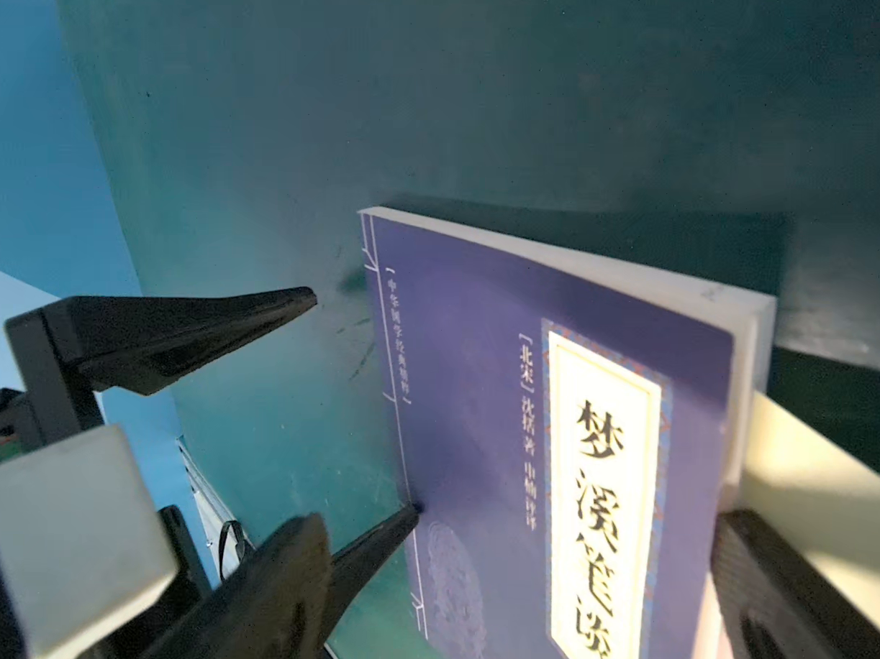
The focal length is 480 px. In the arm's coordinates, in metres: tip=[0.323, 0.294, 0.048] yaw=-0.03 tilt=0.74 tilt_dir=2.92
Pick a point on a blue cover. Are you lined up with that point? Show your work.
Blue cover: at (481, 302)
Spot straight below the gripper: (599, 493)
Error right in the image ≈ -0.040 m
Error up in the image ≈ 0.033 m
Image right, in the arm's axes = (cos(yaw), sin(yaw)) = (cos(-0.03), sin(-0.03)) = (1.000, -0.030)
Image up, in the arm's axes = (-sin(yaw), cos(yaw)) = (0.030, 1.000)
Move = error right × image right + error up × image up = -0.040 × (1.000, -0.030) + 0.033 × (0.030, 1.000) = (-0.039, 0.034) m
New position = tip + move = (0.323, 0.294) + (-0.039, 0.034) = (0.284, 0.328) m
Length of the move = √((-0.039)² + 0.034²) = 0.052 m
Lined up (within 0.02 m)? 0.052 ≥ 0.02, so no
